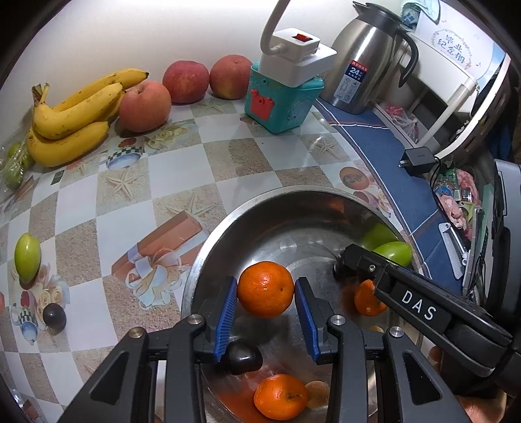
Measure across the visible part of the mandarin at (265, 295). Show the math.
True size ≈ 3.6 cm
Edge pixels: (265, 261), (265, 318)
Apparent size = 318 - 261 = 57 px
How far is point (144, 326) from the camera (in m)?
0.129
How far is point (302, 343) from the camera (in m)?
0.152
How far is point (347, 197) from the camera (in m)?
0.187
